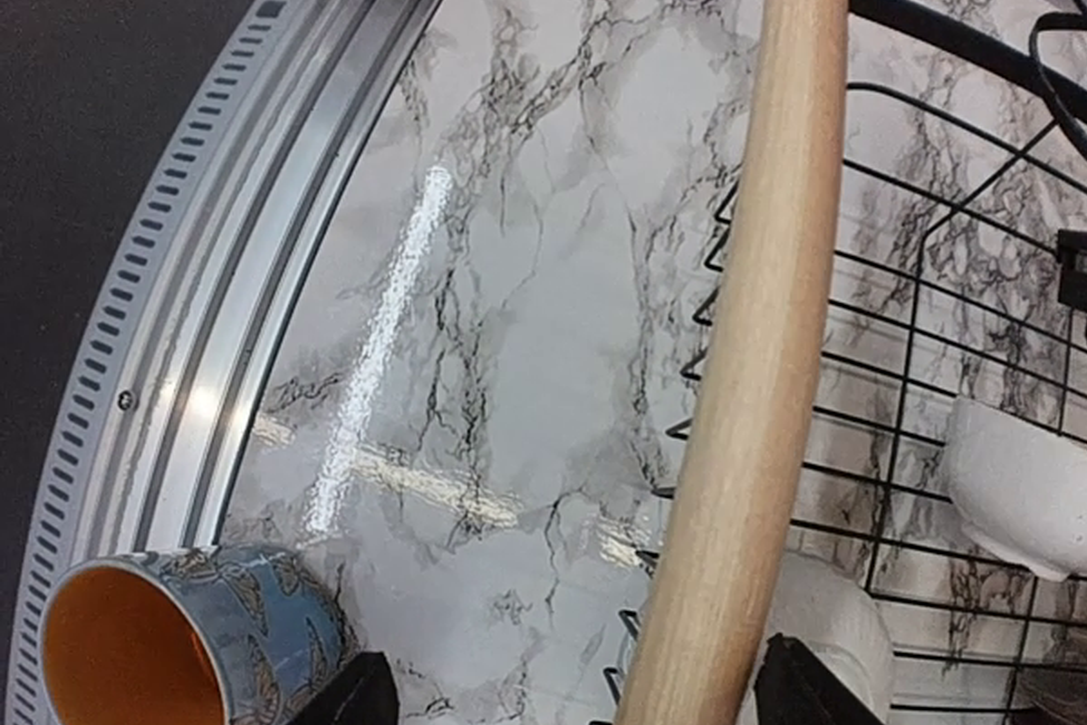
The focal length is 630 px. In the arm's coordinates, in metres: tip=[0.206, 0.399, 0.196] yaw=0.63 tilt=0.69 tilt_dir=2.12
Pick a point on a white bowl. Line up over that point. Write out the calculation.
White bowl: at (1040, 499)
Spot straight below the gripper: (544, 571)
Gap right in the picture ≈ 0.176 m
Gap up in the picture ≈ 0.021 m
Picture right, in the arm's axes = (cos(yaw), sin(yaw)) = (cos(0.63), sin(0.63)) = (0.808, 0.589)
Picture up, in the arm's axes = (-sin(yaw), cos(yaw)) = (-0.589, 0.808)
Move = gap right · picture right + gap up · picture up = 0.176 · (0.808, 0.589) + 0.021 · (-0.589, 0.808) = (0.130, 0.121) m
Goal = tip + move = (0.206, 0.399) + (0.130, 0.121) = (0.336, 0.520) m
Length of the move = √(0.130² + 0.121²) = 0.178 m
Lined up before moving (within 0.02 m)? 0.178 ≥ 0.02, so no
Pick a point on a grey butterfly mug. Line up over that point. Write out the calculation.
Grey butterfly mug: at (183, 657)
Spot straight below the gripper: (544, 571)
Gap right in the picture ≈ -0.167 m
Gap up in the picture ≈ -0.049 m
Picture right, in the arm's axes = (cos(yaw), sin(yaw)) = (cos(0.63), sin(0.63)) = (0.808, 0.589)
Picture up, in the arm's axes = (-sin(yaw), cos(yaw)) = (-0.589, 0.808)
Move = gap right · picture right + gap up · picture up = -0.167 · (0.808, 0.589) + (-0.049) · (-0.589, 0.808) = (-0.106, -0.138) m
Goal = tip + move = (0.206, 0.399) + (-0.106, -0.138) = (0.100, 0.261) m
Length of the move = √((-0.106)² + (-0.138)²) = 0.174 m
Lined up before moving (within 0.02 m)? 0.174 ≥ 0.02, so no
